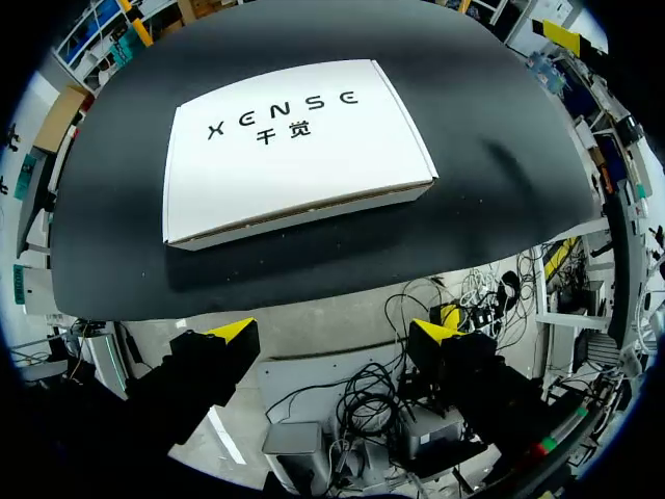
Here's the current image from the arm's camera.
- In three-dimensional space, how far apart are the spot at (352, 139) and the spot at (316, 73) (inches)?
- 3.3 inches
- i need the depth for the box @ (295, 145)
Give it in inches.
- 5.3 inches
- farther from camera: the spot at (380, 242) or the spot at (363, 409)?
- The spot at (363, 409)
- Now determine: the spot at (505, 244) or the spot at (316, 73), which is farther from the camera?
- The spot at (505, 244)
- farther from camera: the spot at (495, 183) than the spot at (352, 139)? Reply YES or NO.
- YES
